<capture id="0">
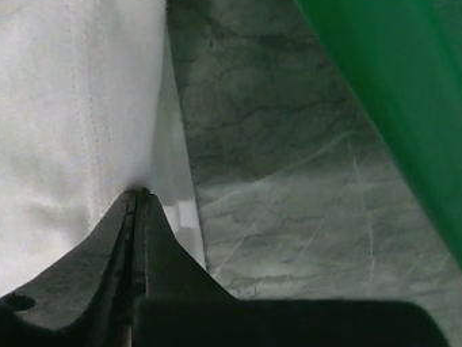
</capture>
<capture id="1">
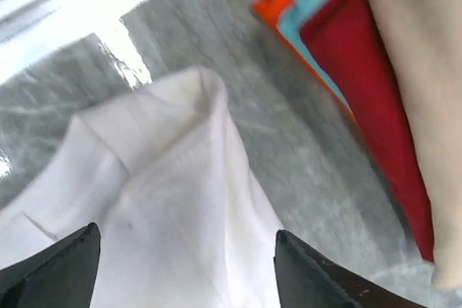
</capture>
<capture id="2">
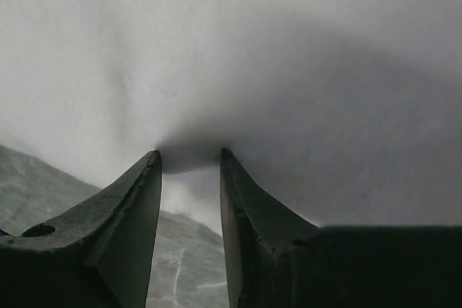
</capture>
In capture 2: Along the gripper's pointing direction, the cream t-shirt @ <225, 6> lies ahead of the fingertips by 0.8 in.
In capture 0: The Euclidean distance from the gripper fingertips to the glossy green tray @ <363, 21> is 4.0 in.
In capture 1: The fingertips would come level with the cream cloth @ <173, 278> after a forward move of 1.4 in.
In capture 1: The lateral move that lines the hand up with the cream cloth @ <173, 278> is 0.5 in left.
